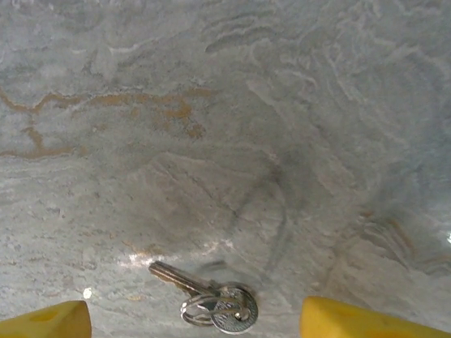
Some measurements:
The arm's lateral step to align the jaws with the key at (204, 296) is 3 mm right.
